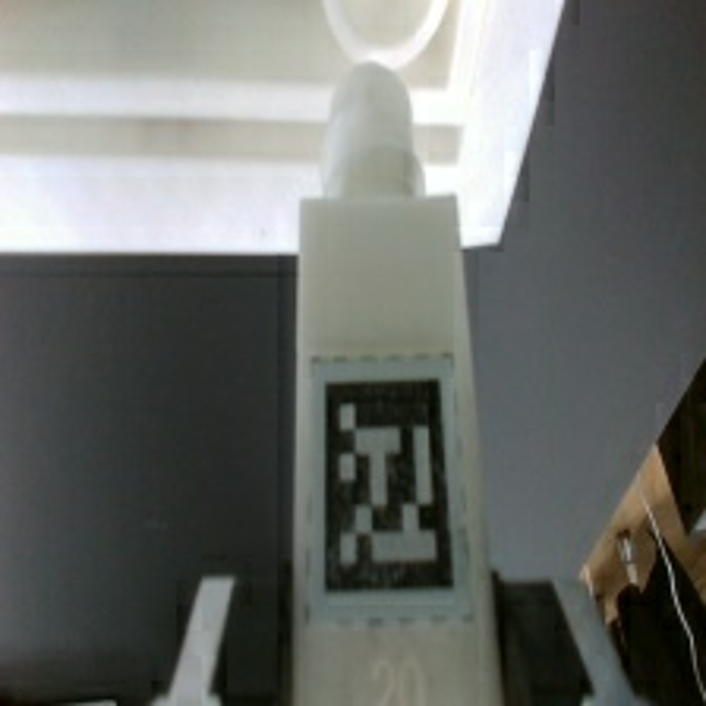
Say the depth of point (578, 468). Reply in plain English.
The camera sees point (578, 468) at a depth of 0.291 meters.
farther from camera: point (439, 357) or point (685, 502)? Reply in plain English.
Ranking point (439, 357) and point (685, 502) by depth, the farther comes out as point (685, 502).
how far away is point (464, 256) from the camera in this shot
Reply in plain English.
Along the camera's viewing axis, point (464, 256) is 0.204 meters out.
Depth-wise, how much farther is point (562, 89) than point (430, 45)? Reply in plain English.
Compared with point (430, 45), point (562, 89) is farther from the lens by 0.046 meters.
What's the camera's distance to point (231, 310)? Reply in plain English.
In camera coordinates, point (231, 310) has a depth of 0.204 meters.
distance point (430, 45) and point (685, 502)
Reply in plain English.
The distance from point (430, 45) to point (685, 502) is 1.206 meters.
